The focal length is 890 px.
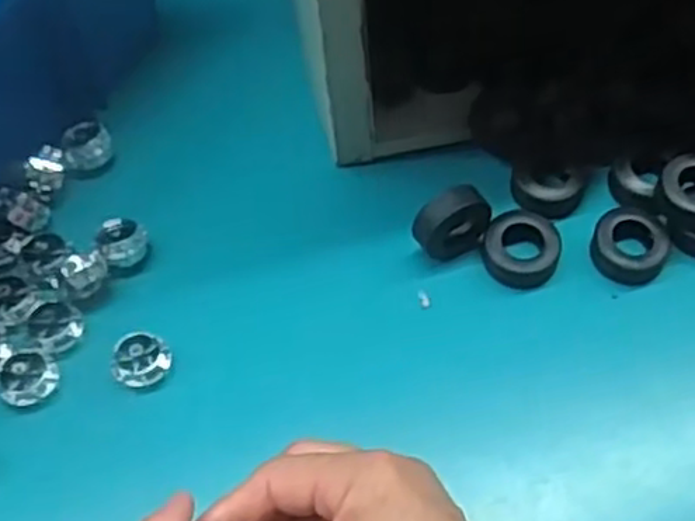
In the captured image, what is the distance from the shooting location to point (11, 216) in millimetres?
457

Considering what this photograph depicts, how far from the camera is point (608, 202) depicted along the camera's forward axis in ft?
1.52

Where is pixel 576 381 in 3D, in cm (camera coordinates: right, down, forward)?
(10.8, 5.7, 40.8)

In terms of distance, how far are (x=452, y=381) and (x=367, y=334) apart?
48 millimetres

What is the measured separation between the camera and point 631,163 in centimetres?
46.3

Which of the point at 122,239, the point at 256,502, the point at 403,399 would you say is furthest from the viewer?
the point at 122,239

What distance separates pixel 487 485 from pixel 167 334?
165 mm

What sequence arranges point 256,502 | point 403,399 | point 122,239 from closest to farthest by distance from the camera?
point 256,502 → point 403,399 → point 122,239

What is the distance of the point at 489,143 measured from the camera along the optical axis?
484 millimetres

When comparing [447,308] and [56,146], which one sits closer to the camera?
[447,308]

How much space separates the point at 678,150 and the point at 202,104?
266mm

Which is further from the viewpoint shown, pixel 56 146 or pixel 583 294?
pixel 56 146

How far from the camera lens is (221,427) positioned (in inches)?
15.98

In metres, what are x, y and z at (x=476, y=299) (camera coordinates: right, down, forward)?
(0.063, 0.019, 0.432)

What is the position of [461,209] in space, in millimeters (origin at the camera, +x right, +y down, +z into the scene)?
(56, -25, 436)

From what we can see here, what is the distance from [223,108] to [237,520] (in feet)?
0.88

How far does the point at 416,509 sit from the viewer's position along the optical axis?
0.30 meters

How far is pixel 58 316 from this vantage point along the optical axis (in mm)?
429

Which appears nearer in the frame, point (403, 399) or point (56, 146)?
point (403, 399)

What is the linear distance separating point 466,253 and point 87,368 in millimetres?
187

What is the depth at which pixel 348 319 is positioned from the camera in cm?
43.5

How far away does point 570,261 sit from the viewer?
44.5cm

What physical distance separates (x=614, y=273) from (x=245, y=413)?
192mm
